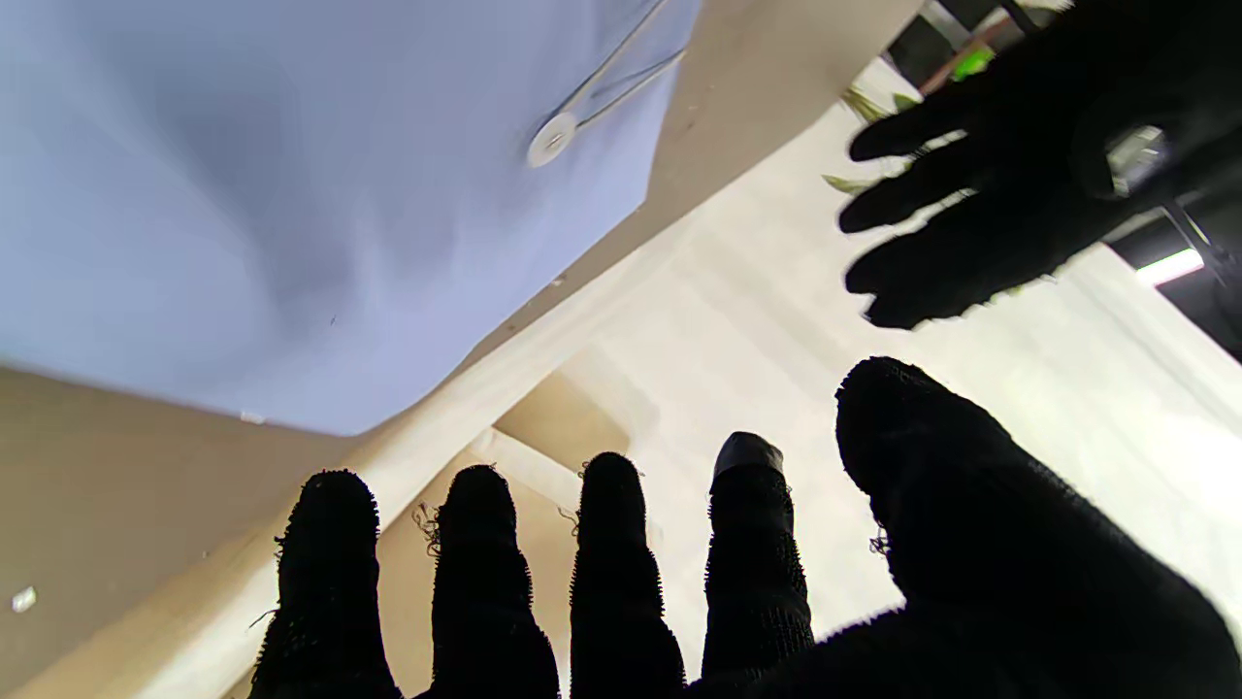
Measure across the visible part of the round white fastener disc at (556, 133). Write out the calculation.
Actual span ~ 2.9 cm
Edge pixels: (528, 163), (574, 116)
Span in pixels = sqrt((574 - 528)**2 + (163 - 116)**2) = 66 px
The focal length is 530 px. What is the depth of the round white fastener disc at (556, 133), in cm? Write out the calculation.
Depth = focal length * actual span / span in pixels = 530 * 2.9 / 66 = 23.3 cm
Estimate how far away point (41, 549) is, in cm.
24.1
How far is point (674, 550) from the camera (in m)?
0.528
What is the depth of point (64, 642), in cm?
35.2
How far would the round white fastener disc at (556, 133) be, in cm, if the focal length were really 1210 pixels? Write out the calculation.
Depth = focal length * actual span / span in pixels = 1210 * 2.9 / 66 = 53.2 cm
